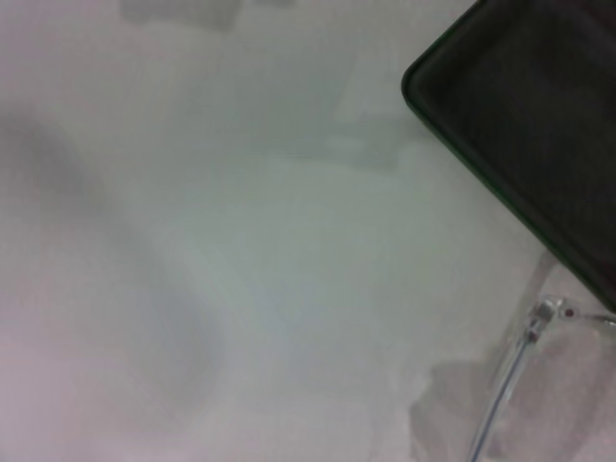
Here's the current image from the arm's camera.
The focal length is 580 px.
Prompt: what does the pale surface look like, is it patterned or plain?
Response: it's mostly plain and pale, with some soft grey shadows across it.

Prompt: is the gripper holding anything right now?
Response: no, i can't see it holding anything in this view.

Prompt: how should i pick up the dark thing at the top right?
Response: grip it by its raised rim and lift it slowly, keeping it level in case there's something in it.

Prompt: Give me the range from the camera to the spot at (525, 115).
Response: Roughly 201 millimetres

